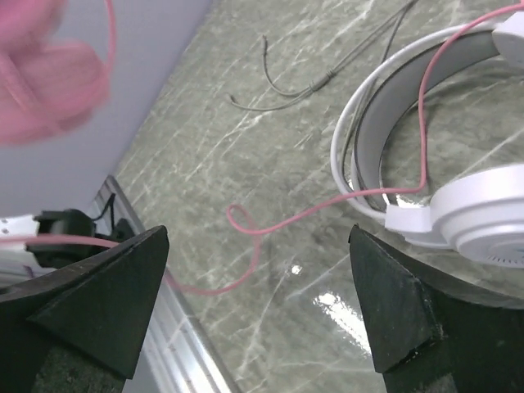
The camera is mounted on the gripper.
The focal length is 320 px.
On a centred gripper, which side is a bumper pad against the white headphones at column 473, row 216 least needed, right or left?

Left.

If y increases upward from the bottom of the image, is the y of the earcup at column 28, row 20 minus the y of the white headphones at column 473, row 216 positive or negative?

Positive.

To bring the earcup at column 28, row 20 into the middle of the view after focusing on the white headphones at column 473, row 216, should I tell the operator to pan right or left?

Left.

